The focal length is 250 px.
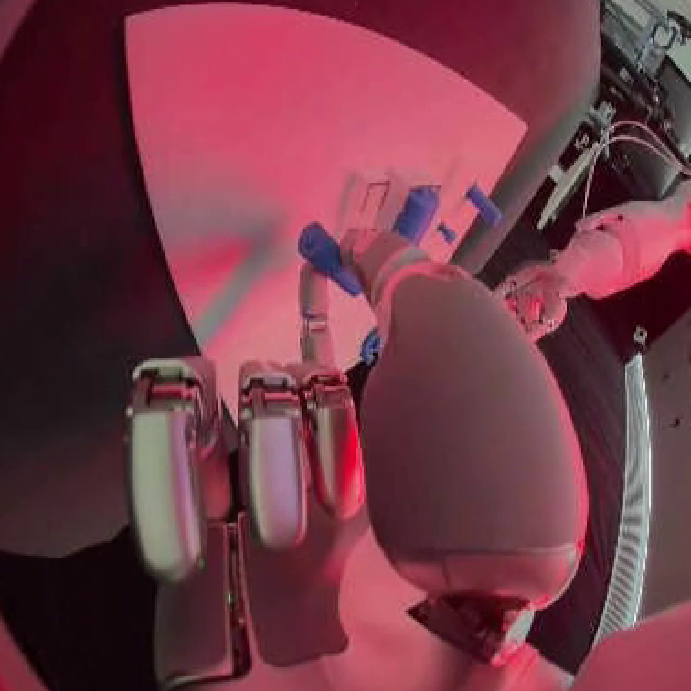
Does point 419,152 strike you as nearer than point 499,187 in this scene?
Yes

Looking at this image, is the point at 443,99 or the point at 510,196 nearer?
the point at 443,99

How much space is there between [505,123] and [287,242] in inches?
10.35

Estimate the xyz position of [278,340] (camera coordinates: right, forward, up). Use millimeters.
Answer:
(-62, 224, 3)

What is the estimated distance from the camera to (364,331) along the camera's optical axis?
372mm

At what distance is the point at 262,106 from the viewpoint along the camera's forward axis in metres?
0.086

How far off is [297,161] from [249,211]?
0.033 metres

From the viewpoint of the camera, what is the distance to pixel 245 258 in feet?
0.457

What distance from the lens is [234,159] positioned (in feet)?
0.313

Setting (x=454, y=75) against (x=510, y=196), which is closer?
(x=454, y=75)

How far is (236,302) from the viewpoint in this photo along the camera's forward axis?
15.8cm

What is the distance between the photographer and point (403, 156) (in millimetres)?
157

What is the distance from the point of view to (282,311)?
199mm

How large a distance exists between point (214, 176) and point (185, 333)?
0.086m

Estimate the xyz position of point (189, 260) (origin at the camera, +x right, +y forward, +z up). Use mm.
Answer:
(-84, 114, 35)

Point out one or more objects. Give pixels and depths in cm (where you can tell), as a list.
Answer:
- blue cylinder (326, 256)
- board (280, 139): 10.2 cm

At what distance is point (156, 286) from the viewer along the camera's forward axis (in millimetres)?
108

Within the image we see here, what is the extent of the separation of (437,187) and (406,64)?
8.4 cm
